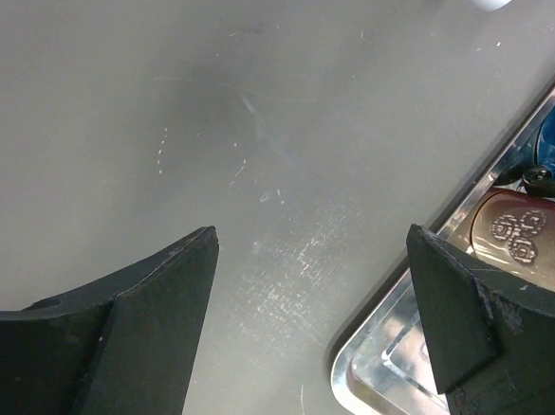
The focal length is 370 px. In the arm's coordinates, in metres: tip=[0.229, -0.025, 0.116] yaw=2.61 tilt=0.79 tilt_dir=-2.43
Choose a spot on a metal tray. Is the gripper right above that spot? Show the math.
Metal tray: at (380, 372)
Spot straight below the gripper: (264, 198)
Error right in the picture: about 0.091 m
Error up in the picture: about -0.147 m
Picture right, in the arm's axes = (cos(yaw), sin(yaw)) = (cos(2.61), sin(2.61)) = (-0.862, 0.507)
Picture up, in the arm's axes = (-sin(yaw), cos(yaw)) = (-0.507, -0.862)
Move = error right * picture right + error up * picture up = 0.091 * (-0.862, 0.507) + (-0.147) * (-0.507, -0.862) = (-0.004, 0.173) m
Target = tip + move = (0.229, -0.025) + (-0.004, 0.173) = (0.225, 0.148) m
Length of the move = sqrt((-0.004)^2 + 0.173^2) = 0.173 m
Lined up (within 0.02 m)? 0.173 >= 0.02, so no
